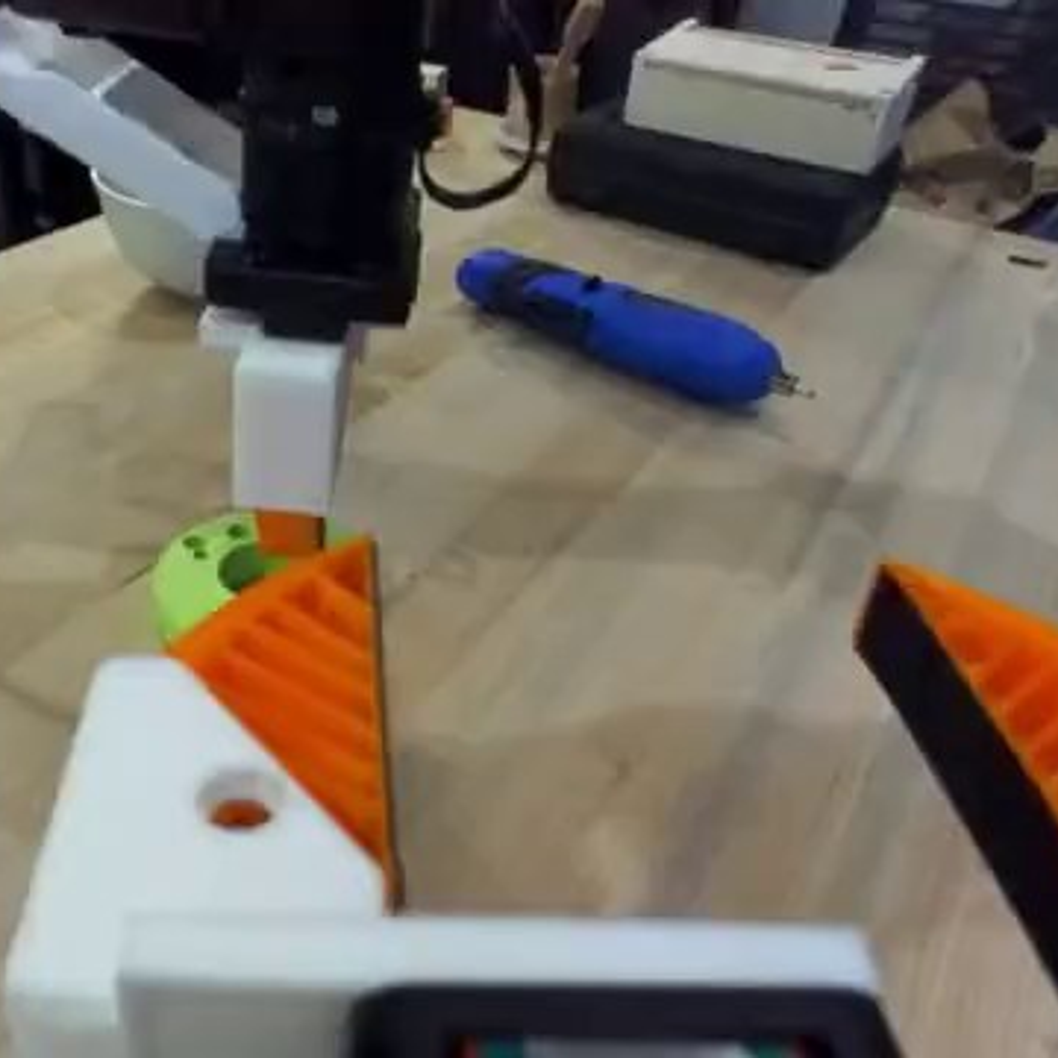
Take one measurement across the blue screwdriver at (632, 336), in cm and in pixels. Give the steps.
Actual span ≈ 4.2 cm
Edges: (622, 368), (646, 296)
Span in the image = √((646 − 622)² + (368 − 296)²) = 76 px
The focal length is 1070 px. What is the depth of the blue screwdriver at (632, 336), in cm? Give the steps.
Depth = focal length × actual span ÷ span in the image = 1070 × 4.2 ÷ 76 = 59.1 cm
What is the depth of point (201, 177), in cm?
33.7
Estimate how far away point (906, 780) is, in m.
0.38
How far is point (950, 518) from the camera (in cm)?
51.9
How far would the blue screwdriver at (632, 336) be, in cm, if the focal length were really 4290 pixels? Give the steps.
Depth = focal length × actual span ÷ span in the image = 4290 × 4.2 ÷ 76 = 237.1 cm
